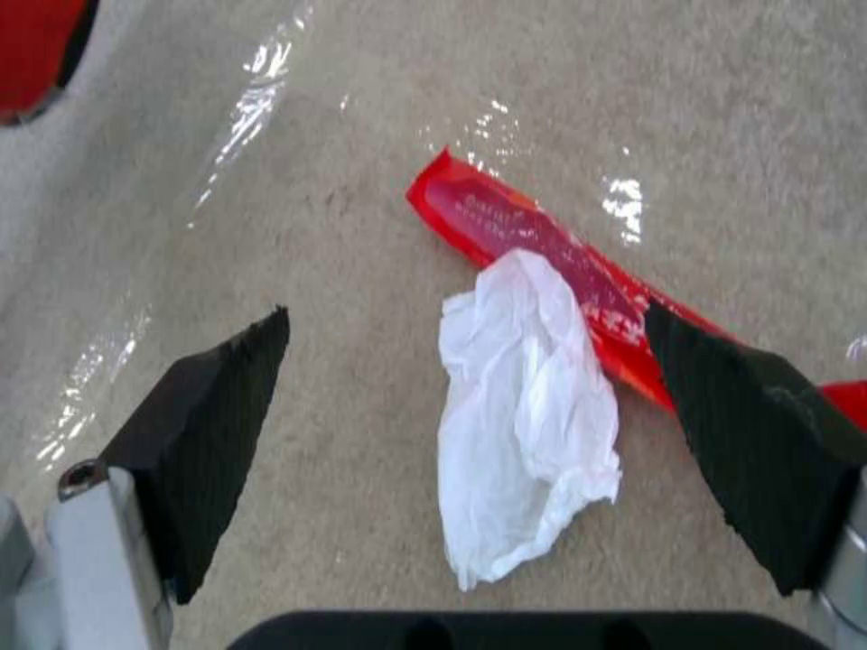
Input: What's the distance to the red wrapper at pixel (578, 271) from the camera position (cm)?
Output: Approx. 20.8 cm.
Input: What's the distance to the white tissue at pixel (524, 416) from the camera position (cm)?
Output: Approx. 19.5 cm.
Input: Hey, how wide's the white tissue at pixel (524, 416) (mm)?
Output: Approx. 77 mm.
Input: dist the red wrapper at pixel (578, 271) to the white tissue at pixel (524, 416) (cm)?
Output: Approx. 5.8 cm.
